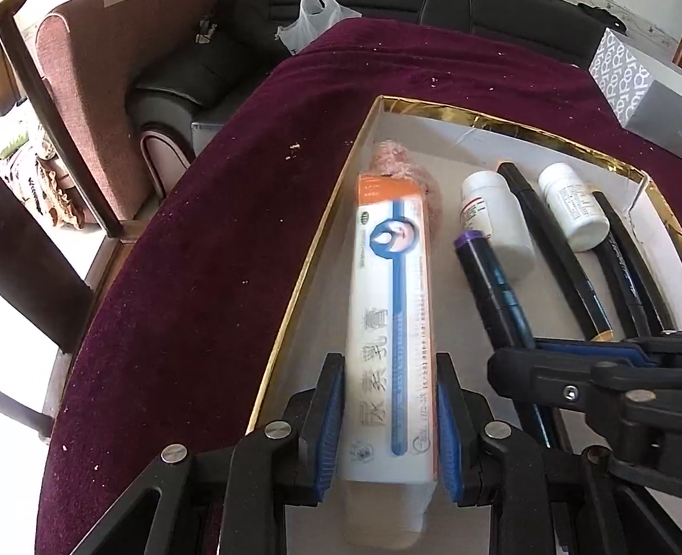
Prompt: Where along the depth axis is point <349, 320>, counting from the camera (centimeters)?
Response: roughly 11.8cm

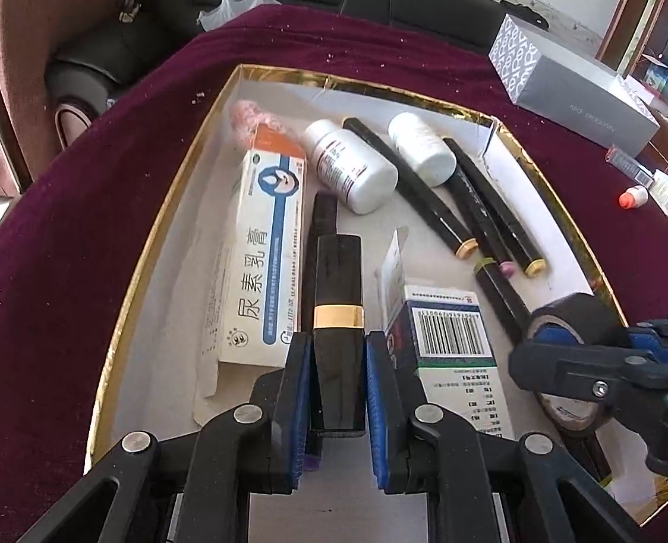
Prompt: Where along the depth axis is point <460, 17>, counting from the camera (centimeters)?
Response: roughly 116.7cm

